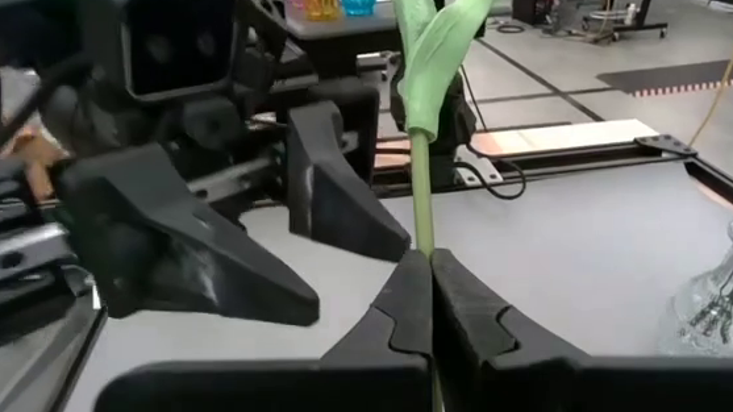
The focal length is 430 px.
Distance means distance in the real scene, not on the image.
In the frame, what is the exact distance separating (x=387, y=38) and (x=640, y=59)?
404.4cm

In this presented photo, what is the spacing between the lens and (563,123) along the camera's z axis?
2.805 meters

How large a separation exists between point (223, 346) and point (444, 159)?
32.8 cm

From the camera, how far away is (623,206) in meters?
0.510

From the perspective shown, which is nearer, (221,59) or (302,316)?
(302,316)

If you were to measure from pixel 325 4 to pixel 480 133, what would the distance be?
38.8 centimetres

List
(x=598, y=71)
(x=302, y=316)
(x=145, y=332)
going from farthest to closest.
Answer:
1. (x=598, y=71)
2. (x=145, y=332)
3. (x=302, y=316)

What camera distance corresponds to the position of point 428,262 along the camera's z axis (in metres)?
0.096

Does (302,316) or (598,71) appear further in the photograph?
(598,71)

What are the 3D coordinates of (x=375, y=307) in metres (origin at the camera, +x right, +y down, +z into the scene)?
(0.002, 0.017, 0.074)

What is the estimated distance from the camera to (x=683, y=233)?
1.529 feet

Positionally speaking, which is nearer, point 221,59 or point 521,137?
point 221,59

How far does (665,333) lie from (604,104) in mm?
3152

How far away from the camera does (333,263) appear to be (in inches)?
17.75

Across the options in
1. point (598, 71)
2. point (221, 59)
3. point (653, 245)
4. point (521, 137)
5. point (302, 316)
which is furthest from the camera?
point (598, 71)

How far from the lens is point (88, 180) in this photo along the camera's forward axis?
126mm

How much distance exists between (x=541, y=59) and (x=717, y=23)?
8.866ft

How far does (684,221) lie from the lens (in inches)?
19.01

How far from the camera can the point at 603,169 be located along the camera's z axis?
1.889 ft

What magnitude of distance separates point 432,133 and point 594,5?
18.615 ft

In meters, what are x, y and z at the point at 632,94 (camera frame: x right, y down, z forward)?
(2.040, -0.858, 3.140)

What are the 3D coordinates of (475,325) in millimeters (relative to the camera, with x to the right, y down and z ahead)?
(17, 19, 67)

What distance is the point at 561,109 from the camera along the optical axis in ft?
9.734
